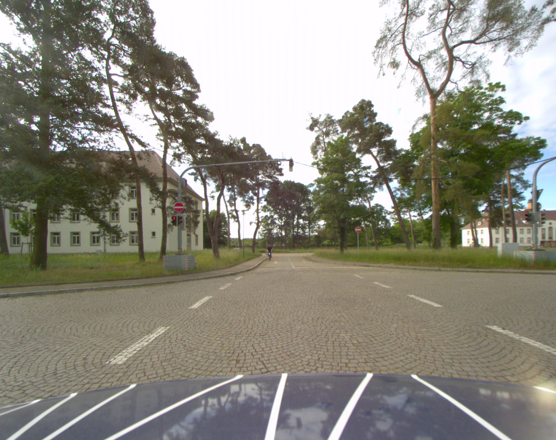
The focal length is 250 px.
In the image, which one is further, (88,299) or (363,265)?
(363,265)

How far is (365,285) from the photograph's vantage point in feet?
33.8

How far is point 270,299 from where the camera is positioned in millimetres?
7757

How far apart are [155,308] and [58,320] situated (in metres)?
2.08

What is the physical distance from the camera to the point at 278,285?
10538mm

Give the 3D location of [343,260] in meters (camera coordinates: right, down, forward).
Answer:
(6.70, 4.12, 25.25)

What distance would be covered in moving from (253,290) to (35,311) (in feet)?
20.5

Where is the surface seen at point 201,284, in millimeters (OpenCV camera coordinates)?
(-3509, 2999, 11484)

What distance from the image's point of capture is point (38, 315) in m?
6.43

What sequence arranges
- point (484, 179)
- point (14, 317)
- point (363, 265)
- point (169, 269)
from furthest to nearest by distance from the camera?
point (484, 179)
point (363, 265)
point (169, 269)
point (14, 317)

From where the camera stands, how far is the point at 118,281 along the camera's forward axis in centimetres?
1189

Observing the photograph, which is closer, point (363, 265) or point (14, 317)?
point (14, 317)

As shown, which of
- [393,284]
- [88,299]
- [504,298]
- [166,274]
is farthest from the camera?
[166,274]

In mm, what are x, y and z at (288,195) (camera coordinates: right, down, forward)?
(1740, -3734, 40830)

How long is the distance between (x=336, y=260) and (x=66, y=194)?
21.9m

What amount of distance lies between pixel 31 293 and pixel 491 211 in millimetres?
72988

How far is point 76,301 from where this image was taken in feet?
26.7

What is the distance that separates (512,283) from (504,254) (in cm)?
923

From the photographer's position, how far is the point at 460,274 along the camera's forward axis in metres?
14.5

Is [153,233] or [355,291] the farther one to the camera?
[153,233]

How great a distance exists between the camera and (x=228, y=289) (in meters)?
10.0

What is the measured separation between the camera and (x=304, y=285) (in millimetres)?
10347

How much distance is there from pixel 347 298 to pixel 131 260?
24893 mm
